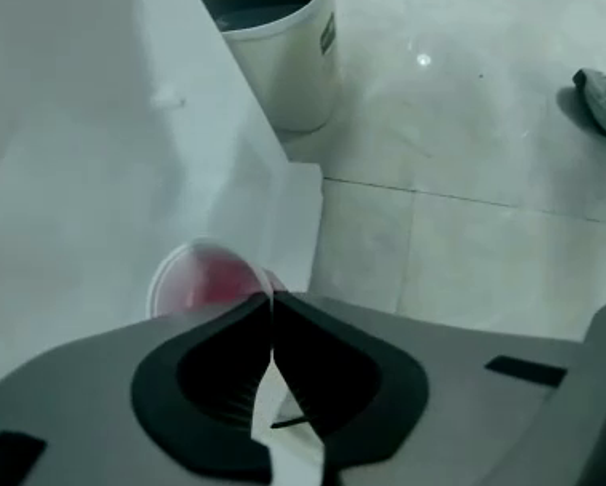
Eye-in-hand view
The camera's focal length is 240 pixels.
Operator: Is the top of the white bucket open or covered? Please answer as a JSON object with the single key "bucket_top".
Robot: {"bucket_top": "open"}
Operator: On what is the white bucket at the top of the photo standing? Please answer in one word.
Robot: Floor
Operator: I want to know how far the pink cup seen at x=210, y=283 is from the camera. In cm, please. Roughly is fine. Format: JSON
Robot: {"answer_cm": 13}
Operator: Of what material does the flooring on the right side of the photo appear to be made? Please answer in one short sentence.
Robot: It appears to be made of glossy ceramic or stone tiles.
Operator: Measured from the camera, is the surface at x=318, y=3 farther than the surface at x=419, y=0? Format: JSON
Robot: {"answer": false}
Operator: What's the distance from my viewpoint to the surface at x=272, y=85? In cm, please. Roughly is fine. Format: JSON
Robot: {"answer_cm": 24}
